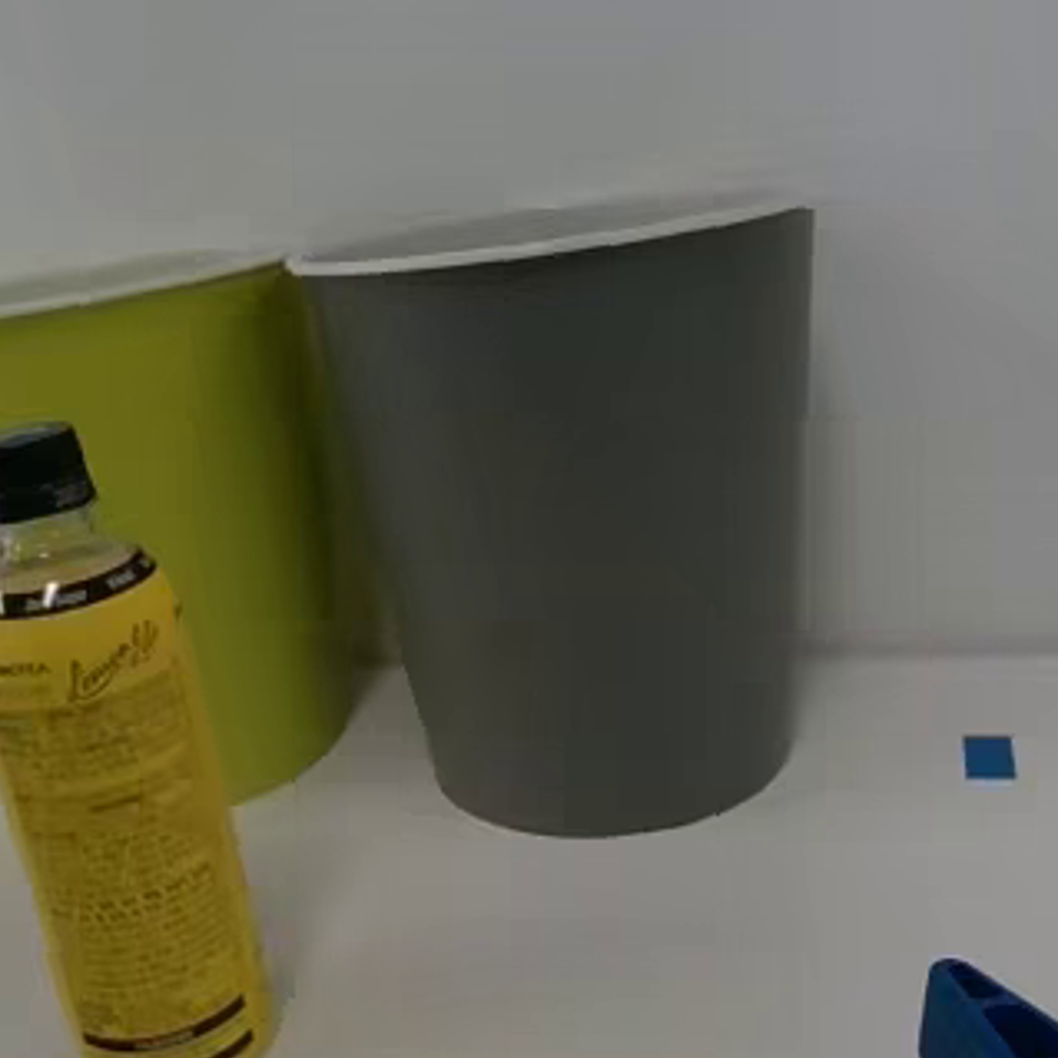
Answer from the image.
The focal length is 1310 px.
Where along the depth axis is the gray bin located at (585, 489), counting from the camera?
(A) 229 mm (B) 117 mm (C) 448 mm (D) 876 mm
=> C
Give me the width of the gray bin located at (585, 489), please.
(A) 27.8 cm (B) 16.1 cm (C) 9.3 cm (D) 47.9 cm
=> B
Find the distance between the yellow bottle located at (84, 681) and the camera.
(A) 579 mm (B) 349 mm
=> B
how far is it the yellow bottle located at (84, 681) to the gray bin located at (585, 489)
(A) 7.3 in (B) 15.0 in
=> A
